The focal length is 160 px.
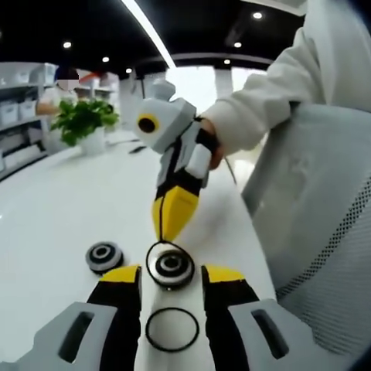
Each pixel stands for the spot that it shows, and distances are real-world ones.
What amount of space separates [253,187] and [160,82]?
23.9cm

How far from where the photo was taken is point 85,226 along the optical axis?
216mm

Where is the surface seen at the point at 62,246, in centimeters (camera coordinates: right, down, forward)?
(-17.3, 8.6, 17.3)

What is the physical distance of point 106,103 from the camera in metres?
0.691

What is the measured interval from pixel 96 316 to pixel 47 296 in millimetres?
141

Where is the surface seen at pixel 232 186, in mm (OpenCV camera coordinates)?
(97, 2, 331)

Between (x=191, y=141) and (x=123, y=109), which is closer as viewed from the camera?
(x=191, y=141)

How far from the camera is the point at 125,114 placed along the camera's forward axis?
15.152 ft

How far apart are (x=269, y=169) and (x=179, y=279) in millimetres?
237

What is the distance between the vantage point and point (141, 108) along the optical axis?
179 millimetres

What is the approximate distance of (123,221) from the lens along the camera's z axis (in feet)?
0.766

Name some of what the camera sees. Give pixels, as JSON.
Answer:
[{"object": "loose ring", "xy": [172, 330]}]

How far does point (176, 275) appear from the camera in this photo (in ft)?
0.431

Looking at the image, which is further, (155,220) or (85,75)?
(85,75)

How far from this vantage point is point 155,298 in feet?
0.408

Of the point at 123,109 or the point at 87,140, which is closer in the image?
the point at 87,140

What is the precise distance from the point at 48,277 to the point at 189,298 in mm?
167

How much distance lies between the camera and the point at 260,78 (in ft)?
0.739
